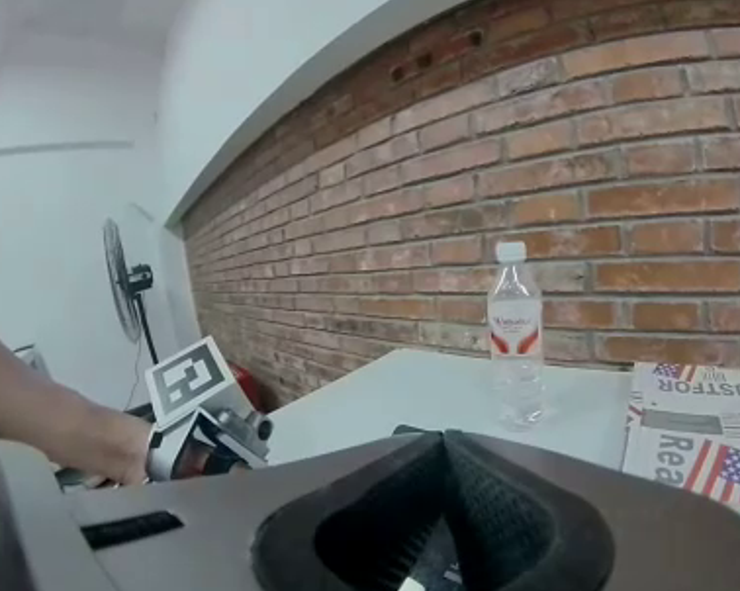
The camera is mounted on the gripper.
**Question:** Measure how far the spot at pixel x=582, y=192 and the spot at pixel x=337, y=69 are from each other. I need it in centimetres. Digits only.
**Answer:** 62.2

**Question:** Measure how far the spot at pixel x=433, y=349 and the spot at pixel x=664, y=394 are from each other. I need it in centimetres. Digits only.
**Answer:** 46.1

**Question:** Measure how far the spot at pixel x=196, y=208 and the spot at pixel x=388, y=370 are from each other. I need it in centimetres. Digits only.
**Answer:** 191.2

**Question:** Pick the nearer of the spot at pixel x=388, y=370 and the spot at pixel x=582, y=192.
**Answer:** spot at pixel x=582, y=192

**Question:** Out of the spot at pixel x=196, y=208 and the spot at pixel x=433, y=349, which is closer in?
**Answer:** spot at pixel x=433, y=349

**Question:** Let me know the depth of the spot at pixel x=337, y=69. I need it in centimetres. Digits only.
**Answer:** 62.2

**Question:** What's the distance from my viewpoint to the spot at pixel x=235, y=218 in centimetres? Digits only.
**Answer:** 136.5

